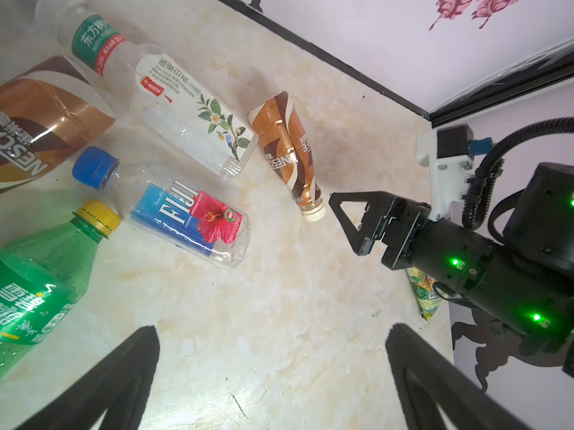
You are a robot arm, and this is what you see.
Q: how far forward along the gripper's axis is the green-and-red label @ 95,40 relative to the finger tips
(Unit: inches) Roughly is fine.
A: Roughly 7 in.
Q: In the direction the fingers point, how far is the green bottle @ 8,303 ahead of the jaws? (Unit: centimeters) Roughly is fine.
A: Roughly 5 cm.
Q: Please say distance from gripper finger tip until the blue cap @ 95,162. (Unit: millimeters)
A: Roughly 195 mm.
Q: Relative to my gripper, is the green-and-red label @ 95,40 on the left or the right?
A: Left.
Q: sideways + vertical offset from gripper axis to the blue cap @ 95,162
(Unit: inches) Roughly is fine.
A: Left: 6 in; up: 1 in.
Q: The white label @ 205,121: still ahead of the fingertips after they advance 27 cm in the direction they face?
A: Nope.
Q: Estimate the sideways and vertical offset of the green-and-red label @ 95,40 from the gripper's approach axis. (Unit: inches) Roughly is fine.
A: Left: 6 in; up: 4 in.
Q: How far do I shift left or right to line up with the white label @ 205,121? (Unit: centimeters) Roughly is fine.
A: Left: 6 cm.
